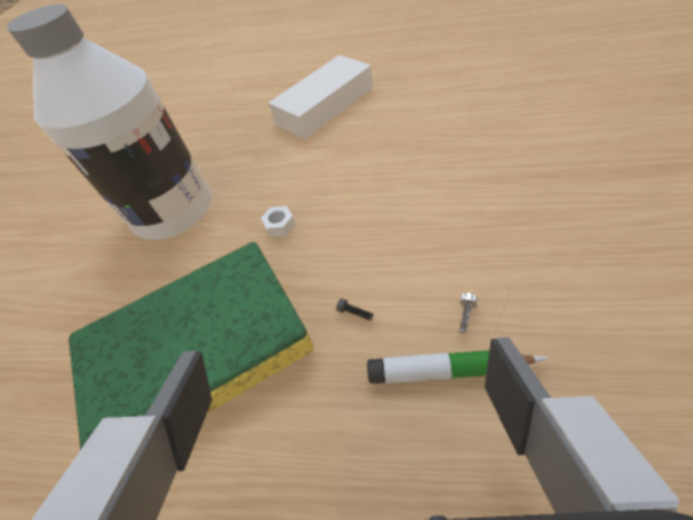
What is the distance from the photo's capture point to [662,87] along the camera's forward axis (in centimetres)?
30.9

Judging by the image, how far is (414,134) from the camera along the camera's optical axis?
0.317m

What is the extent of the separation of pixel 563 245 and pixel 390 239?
0.339ft

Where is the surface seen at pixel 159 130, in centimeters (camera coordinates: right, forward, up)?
(-11.5, 24.2, 7.9)

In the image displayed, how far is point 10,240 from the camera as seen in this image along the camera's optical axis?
12.19 inches

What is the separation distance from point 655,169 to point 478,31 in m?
0.236

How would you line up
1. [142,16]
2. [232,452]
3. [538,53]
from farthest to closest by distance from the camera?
[142,16] > [538,53] > [232,452]

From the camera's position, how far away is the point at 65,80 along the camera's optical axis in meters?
0.205

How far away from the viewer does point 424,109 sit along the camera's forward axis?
1.104 ft

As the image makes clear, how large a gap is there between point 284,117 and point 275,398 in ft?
0.763

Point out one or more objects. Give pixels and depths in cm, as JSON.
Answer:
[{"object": "marker", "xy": [432, 366], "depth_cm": 19.0}, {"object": "nut", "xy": [276, 217], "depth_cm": 27.7}, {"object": "bottle", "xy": [111, 126], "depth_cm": 21.8}, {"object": "sponge", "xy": [187, 317], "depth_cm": 21.2}, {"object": "bolt", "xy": [352, 309], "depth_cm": 22.2}, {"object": "block", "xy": [321, 96], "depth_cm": 33.0}]

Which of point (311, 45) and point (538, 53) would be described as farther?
point (311, 45)

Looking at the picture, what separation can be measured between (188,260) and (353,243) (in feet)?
0.374

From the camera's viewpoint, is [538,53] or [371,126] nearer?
[371,126]

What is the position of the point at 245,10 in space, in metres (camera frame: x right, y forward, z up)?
(-0.135, 0.528, 0.335)

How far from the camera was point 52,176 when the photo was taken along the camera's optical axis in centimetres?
35.5

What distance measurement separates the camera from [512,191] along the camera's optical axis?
266 millimetres

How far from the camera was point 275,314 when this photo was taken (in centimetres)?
20.6
